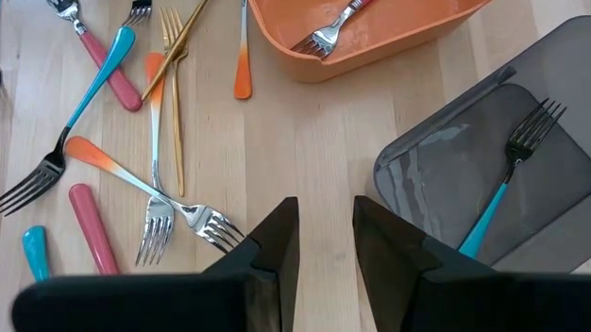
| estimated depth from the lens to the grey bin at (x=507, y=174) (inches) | 10.6 |
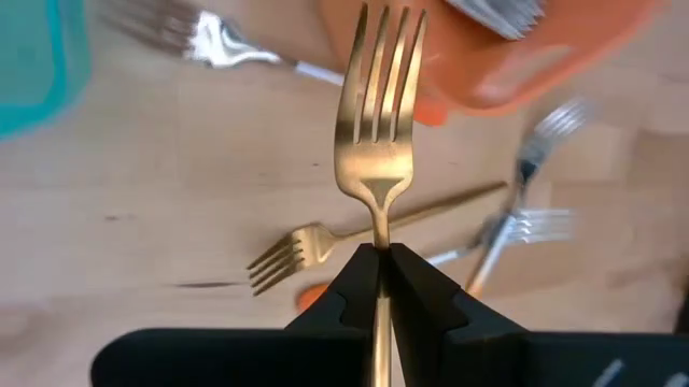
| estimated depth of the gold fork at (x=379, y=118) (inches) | 4.1 |
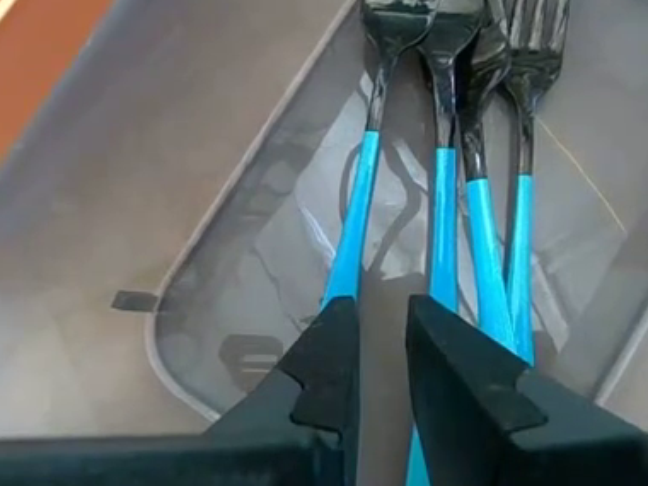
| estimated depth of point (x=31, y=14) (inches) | 5.3 |
